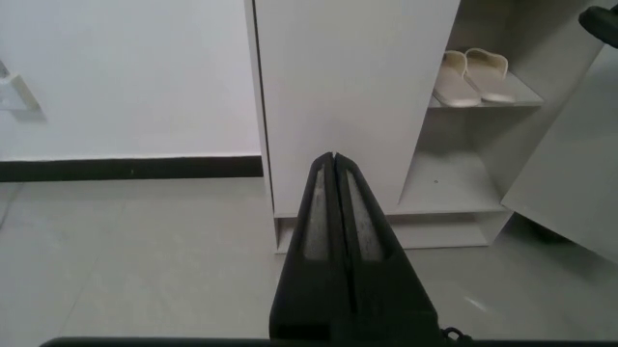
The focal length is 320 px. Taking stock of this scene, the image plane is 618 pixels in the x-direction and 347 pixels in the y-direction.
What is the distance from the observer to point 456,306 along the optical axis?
59.0 centimetres

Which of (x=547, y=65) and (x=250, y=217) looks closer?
(x=547, y=65)

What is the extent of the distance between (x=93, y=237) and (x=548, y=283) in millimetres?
957

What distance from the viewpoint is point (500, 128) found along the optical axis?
2.007 feet

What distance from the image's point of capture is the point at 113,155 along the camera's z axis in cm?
75.6

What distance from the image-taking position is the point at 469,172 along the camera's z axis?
0.658m

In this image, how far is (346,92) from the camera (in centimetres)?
40.3

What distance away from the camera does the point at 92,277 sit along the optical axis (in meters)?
0.622

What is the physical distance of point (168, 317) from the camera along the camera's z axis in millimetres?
567

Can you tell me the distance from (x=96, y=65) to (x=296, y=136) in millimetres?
464

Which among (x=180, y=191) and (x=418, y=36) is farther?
(x=180, y=191)

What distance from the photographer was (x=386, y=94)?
411mm

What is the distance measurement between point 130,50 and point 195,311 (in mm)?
507

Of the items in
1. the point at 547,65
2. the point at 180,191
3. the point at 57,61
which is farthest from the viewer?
the point at 180,191

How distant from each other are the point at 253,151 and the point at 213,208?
0.165 meters

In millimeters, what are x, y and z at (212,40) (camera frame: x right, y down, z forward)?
(-176, -258, 594)

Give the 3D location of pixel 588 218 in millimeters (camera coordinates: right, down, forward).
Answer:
(451, 67, 499)

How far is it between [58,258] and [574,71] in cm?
97.4

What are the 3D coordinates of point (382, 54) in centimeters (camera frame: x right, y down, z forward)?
(9.1, -14.5, 37.4)

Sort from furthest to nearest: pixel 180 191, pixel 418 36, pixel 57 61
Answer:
1. pixel 180 191
2. pixel 57 61
3. pixel 418 36

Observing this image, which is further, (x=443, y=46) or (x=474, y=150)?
(x=474, y=150)

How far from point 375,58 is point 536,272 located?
58.0 centimetres

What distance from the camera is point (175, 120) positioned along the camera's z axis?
0.703 metres
